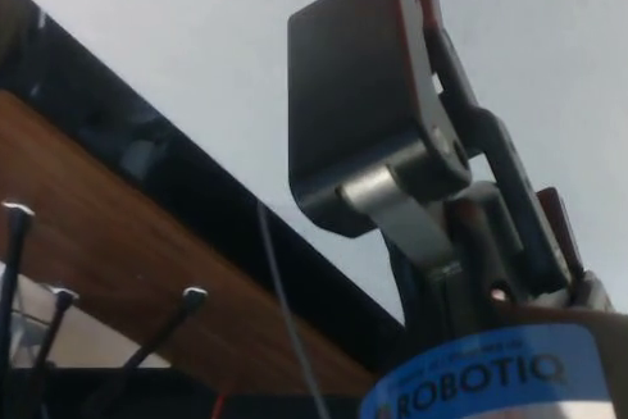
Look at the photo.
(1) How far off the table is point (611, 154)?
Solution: 0.0 cm.
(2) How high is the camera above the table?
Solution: 39.1 cm.
